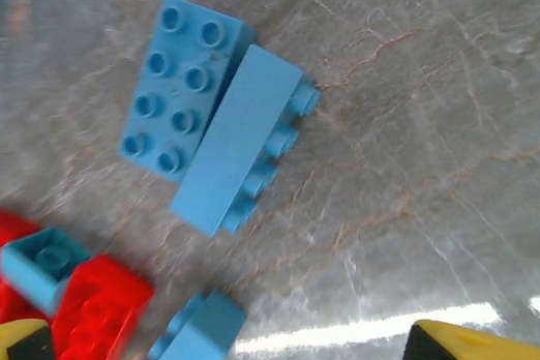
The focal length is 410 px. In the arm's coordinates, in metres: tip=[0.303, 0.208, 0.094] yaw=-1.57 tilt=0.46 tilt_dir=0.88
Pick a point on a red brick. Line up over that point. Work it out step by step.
Red brick: at (100, 325)
Spot straight below the gripper: (296, 243)
Offset right in the image ≈ -0.080 m
Offset up in the image ≈ -0.038 m
Image right, in the arm's axes = (cos(yaw), sin(yaw)) = (cos(-1.57), sin(-1.57)) = (0.001, -1.000)
Image up, in the arm's axes = (-sin(yaw), cos(yaw)) = (1.000, 0.001)
Move = offset right · image right + offset up · image up = -0.080 · (0.001, -1.000) + (-0.038) · (1.000, 0.001) = (-0.038, 0.080) m
New position = tip + move = (0.303, 0.208) + (-0.038, 0.080) = (0.265, 0.288) m
Distance to move = √((-0.038)² + 0.080²) = 0.089 m
Lined up before moving (within 0.02 m)? 0.089 ≥ 0.02, so no
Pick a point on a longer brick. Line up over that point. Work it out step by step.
Longer brick: at (244, 139)
Spot straight below the gripper: (296, 243)
Offset right in the image ≈ -0.012 m
Offset up in the image ≈ 0.044 m
Image right, in the arm's axes = (cos(yaw), sin(yaw)) = (cos(-1.57), sin(-1.57)) = (0.001, -1.000)
Image up, in the arm's axes = (-sin(yaw), cos(yaw)) = (1.000, 0.001)
Move = offset right · image right + offset up · image up = -0.012 · (0.001, -1.000) + 0.044 · (1.000, 0.001) = (0.044, 0.012) m
New position = tip + move = (0.303, 0.208) + (0.044, 0.012) = (0.347, 0.220) m
Distance to move = √(0.044² + 0.012²) = 0.046 m
Lined up before moving (within 0.02 m)? 0.046 ≥ 0.02, so no
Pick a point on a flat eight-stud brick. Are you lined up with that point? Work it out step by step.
Flat eight-stud brick: at (184, 86)
Spot straight below the gripper: (296, 243)
Offset right in the image ≈ -0.036 m
Offset up in the image ≈ 0.062 m
Image right, in the arm's axes = (cos(yaw), sin(yaw)) = (cos(-1.57), sin(-1.57)) = (0.001, -1.000)
Image up, in the arm's axes = (-sin(yaw), cos(yaw)) = (1.000, 0.001)
Move = offset right · image right + offset up · image up = -0.036 · (0.001, -1.000) + 0.062 · (1.000, 0.001) = (0.062, 0.036) m
New position = tip + move = (0.303, 0.208) + (0.062, 0.036) = (0.365, 0.244) m
Distance to move = √(0.062² + 0.036²) = 0.072 m
Lined up (within 0.02 m)? 0.072 ≥ 0.02, so no
